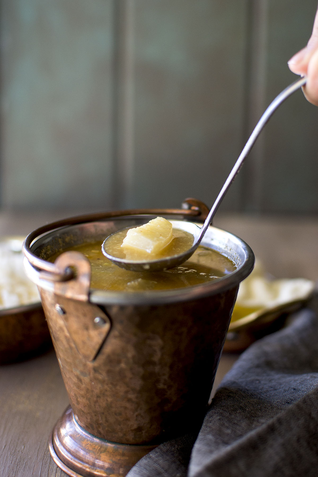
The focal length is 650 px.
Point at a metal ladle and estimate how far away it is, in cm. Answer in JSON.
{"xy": [216, 205], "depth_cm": 36.8}
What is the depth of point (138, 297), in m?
0.30
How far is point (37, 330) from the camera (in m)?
0.46
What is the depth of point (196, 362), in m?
0.34
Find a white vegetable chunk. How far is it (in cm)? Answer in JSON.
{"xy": [149, 236], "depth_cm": 35.5}
